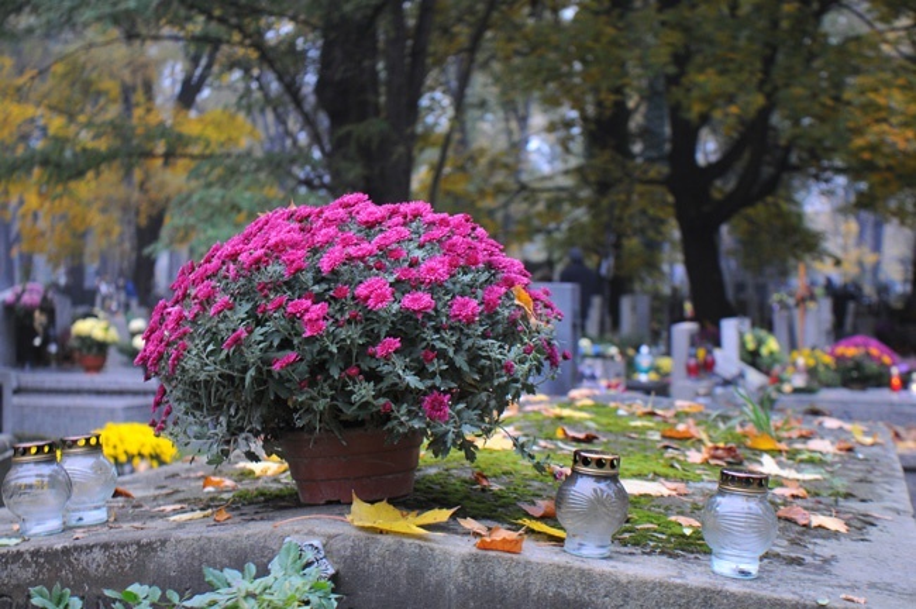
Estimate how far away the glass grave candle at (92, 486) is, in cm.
375.4
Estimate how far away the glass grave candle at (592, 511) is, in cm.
300.6
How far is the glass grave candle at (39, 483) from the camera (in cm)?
348.4
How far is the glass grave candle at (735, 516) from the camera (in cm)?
287.7
